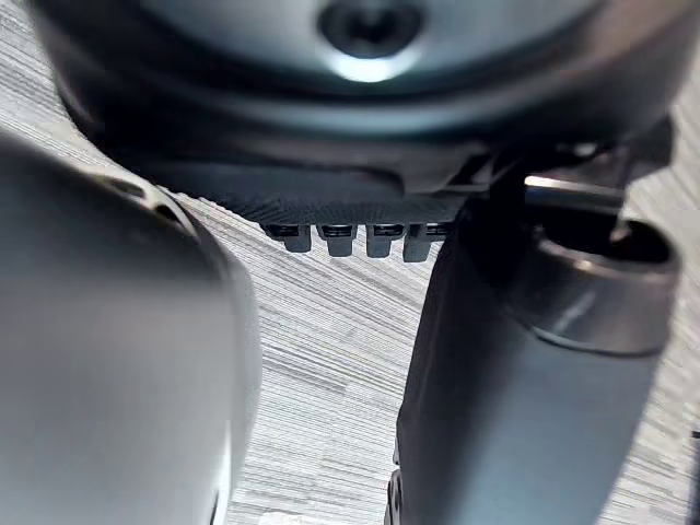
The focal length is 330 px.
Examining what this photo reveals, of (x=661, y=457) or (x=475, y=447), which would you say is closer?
(x=475, y=447)

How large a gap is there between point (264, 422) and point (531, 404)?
1.655 ft

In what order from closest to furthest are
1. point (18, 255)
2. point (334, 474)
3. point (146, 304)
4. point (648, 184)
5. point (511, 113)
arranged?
point (511, 113) < point (18, 255) < point (146, 304) < point (334, 474) < point (648, 184)

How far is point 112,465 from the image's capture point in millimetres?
89

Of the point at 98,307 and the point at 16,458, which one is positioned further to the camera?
the point at 98,307

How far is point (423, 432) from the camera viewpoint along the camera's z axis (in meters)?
0.069

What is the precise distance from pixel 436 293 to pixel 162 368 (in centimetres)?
10.0

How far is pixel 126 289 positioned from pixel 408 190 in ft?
0.328

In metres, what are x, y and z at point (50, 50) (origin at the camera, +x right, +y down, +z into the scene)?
(-0.044, -0.032, 0.045)

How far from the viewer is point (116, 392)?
0.094m

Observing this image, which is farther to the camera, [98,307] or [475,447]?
[98,307]

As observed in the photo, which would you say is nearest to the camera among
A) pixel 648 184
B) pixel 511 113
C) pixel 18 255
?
pixel 511 113

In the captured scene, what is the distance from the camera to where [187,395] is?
0.133 m

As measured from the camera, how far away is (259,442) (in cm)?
48.1

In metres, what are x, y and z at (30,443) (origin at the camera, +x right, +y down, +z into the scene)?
(-0.073, 0.036, 0.070)

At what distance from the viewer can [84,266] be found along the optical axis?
0.318ft

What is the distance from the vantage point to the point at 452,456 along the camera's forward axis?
0.060m

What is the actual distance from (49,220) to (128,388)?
0.184ft

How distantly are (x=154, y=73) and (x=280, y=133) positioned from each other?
0.70 inches

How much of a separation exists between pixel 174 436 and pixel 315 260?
40.3 centimetres

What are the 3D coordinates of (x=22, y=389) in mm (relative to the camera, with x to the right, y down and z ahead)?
(-76, 25, 71)

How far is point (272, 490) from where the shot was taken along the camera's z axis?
48.8 centimetres

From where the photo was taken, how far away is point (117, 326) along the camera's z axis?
0.325 feet
